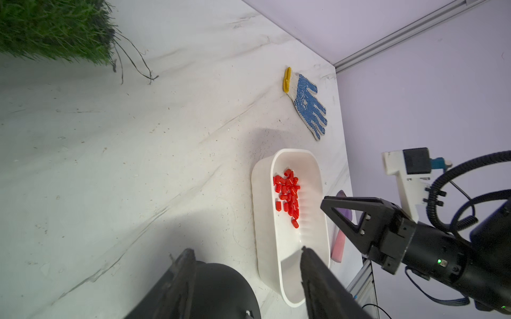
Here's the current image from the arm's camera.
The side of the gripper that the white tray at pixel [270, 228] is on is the right.
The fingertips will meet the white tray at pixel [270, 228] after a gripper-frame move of 0.031 m to the right, 0.139 m down and 0.147 m forward.
